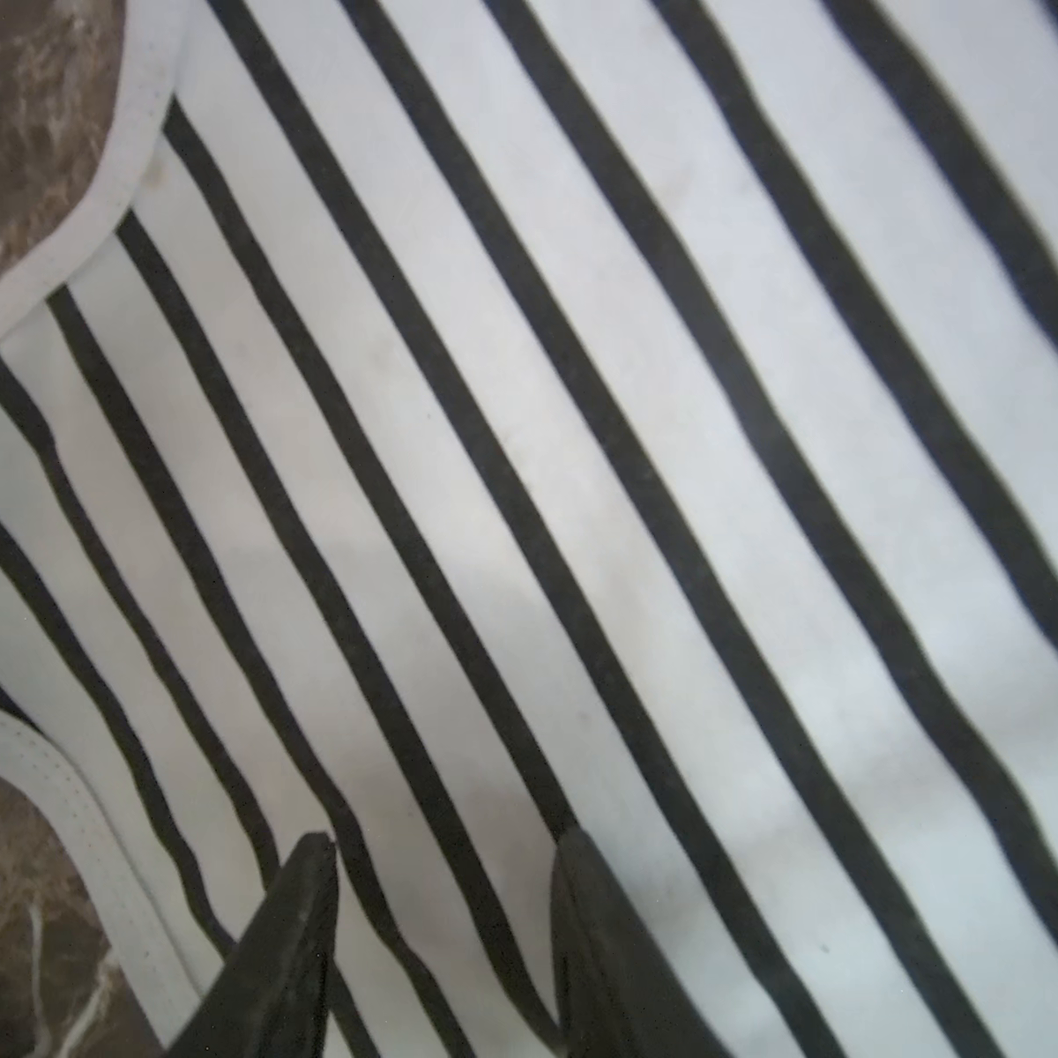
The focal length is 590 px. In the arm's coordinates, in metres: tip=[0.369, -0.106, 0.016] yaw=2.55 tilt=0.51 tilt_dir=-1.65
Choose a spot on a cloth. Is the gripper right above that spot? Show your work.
Cloth: at (618, 416)
Spot straight below the gripper: (455, 836)
Error right in the image ≈ 0.027 m
Error up in the image ≈ 0.066 m
Image right, in the arm's axes = (cos(yaw), sin(yaw)) = (cos(2.55), sin(2.55)) = (-0.830, 0.558)
Image up, in the arm's axes = (-sin(yaw), cos(yaw)) = (-0.558, -0.830)
Move = error right × image right + error up × image up = 0.027 × (-0.830, 0.558) + 0.066 × (-0.558, -0.830) = (-0.059, -0.040) m
Target = tip + move = (0.369, -0.106) + (-0.059, -0.040) = (0.310, -0.146) m
Length of the move = √((-0.059)² + (-0.040)²) = 0.071 m
Lined up (within 0.02 m)? 0.071 ≥ 0.02, so no
